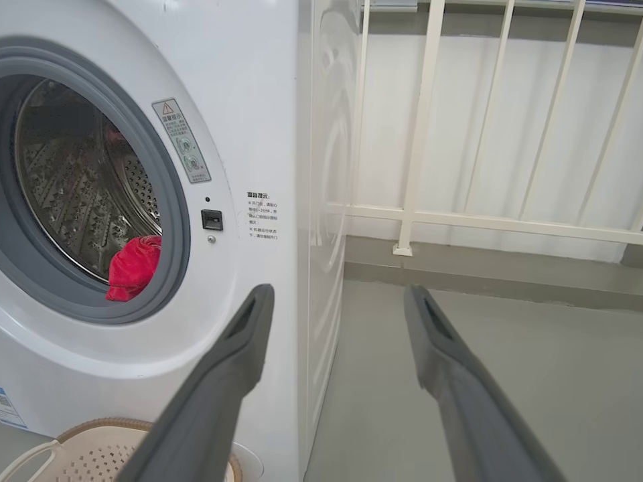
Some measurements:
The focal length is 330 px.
<question>how far is it the white railing at x=504, y=225 to the spot at pixel x=280, y=357
In m, please.</question>
<answer>1.097 meters</answer>
<question>how far is it the spot at pixel x=67, y=181 to the spot at pixel x=292, y=221
In m, please.</question>
<answer>0.618 meters</answer>
<question>how far is it the spot at pixel x=390, y=29 to the spot at pixel x=516, y=105
In m, please.</question>
<answer>0.498 meters</answer>
<question>how far is it the spot at pixel x=122, y=98 to the spot at pixel x=465, y=209
In m, please.</question>
<answer>1.176 meters</answer>
